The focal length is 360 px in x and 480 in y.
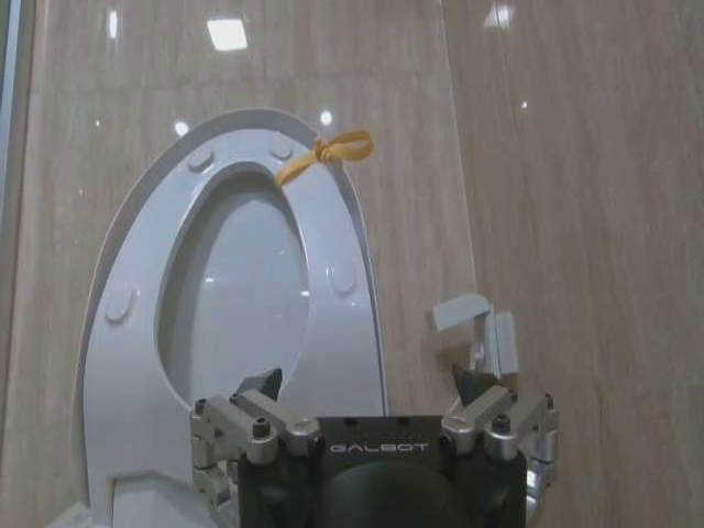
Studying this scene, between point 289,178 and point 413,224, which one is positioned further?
point 413,224

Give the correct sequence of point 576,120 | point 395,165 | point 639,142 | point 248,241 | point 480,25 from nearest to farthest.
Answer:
point 639,142 < point 576,120 < point 248,241 < point 480,25 < point 395,165

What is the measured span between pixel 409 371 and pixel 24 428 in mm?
757

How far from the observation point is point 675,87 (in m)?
0.33

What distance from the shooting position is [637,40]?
0.37 meters

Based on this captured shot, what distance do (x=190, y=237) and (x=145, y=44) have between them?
59.9 cm

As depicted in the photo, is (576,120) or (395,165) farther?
(395,165)

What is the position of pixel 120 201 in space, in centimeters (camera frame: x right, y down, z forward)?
(-53.9, -12.0, 79.5)

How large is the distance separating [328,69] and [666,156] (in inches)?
29.18

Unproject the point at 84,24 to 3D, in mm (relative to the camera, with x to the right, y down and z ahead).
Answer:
(-692, -471, 881)

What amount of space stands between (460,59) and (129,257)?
768 mm

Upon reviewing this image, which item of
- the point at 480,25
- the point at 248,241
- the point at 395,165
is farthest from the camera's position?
the point at 395,165

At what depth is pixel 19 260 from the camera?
29.45 inches

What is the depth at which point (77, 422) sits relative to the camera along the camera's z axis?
1.349 ft

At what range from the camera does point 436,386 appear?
751mm

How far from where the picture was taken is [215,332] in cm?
51.0

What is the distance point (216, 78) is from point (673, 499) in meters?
1.00

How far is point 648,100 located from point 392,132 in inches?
22.78

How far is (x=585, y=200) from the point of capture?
0.45 metres

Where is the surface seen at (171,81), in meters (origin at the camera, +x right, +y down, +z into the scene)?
(-0.461, -0.354, 0.866)

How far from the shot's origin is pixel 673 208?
1.098 ft

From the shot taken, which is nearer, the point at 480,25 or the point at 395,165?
the point at 480,25

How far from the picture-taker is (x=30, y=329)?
0.71 meters
